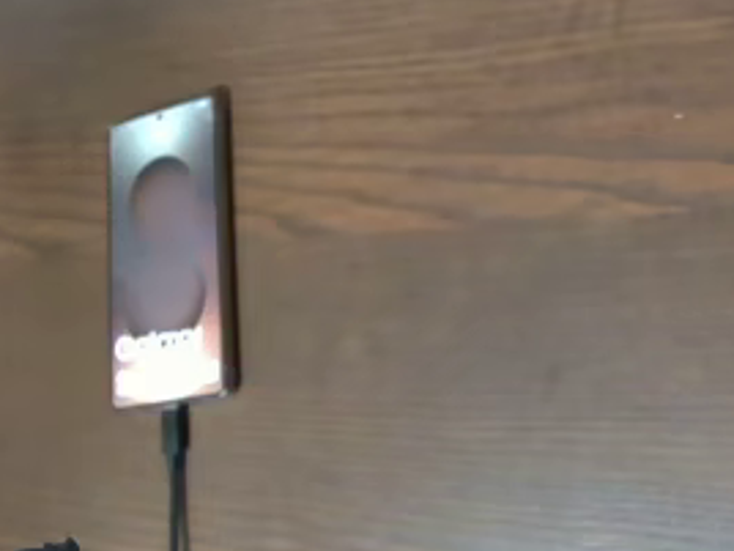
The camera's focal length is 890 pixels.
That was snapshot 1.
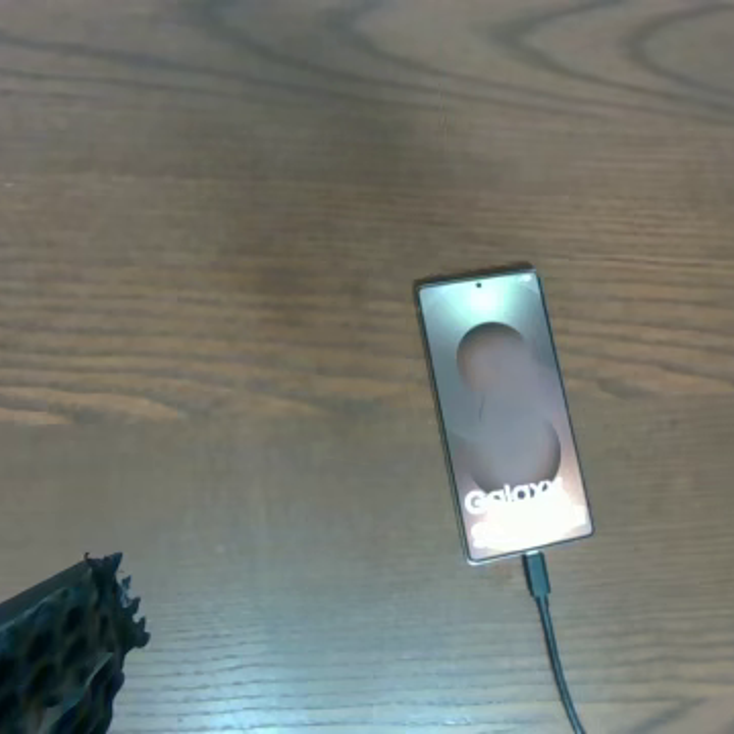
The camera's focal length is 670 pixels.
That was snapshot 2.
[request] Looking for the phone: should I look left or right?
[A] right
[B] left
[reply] [A] right
